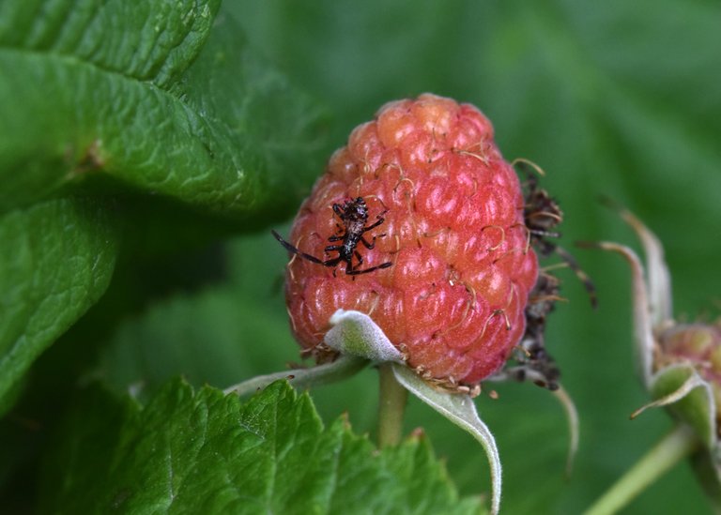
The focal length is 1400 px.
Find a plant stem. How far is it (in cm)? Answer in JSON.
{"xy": [391, 407], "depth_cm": 9.8}
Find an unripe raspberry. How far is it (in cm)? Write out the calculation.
Position in the image: (421, 240)
Edge pixels: (402, 102), (438, 381)
Size in the image = sqrt((438 - 402)^2 + (381 - 102)^2) = 281 px
Real size: about 1.9 cm
Distance from the camera = focal length * real size / size in the image = 1400 * 1.9 / 281 = 9.5 cm
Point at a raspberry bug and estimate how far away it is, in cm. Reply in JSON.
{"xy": [346, 238], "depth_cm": 9.2}
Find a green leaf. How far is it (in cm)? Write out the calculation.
Position in the image: (236, 460)
Edge pixels: (59, 448), (476, 501)
Size in the image = sqrt((476 - 59)^2 + (501 - 448)^2) = 420 px
Real size: about 2.8 cm
Distance from the camera = focal length * real size / size in the image = 1400 * 2.8 / 420 = 9.3 cm
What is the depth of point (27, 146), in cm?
7.6
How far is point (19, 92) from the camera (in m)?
0.077
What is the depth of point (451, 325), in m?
0.093
